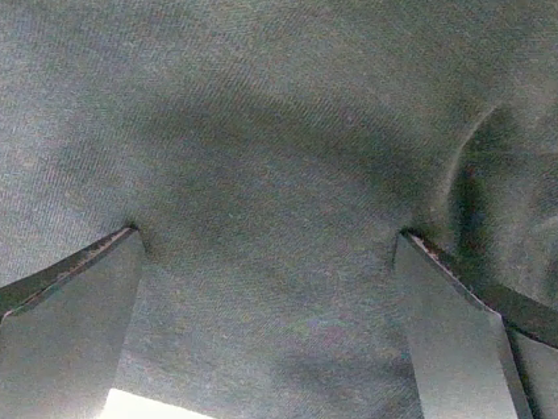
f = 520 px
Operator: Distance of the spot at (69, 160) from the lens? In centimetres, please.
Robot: Approximately 13.3 centimetres
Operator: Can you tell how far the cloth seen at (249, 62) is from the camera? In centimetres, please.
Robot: Approximately 11.4 centimetres
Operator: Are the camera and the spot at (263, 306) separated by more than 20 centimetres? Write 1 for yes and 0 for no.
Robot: 0
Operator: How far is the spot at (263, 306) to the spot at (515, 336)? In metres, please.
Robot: Approximately 0.090 metres
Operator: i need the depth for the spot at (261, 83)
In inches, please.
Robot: Approximately 4.6 inches
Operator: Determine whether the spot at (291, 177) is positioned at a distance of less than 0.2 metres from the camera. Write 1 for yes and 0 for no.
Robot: 1
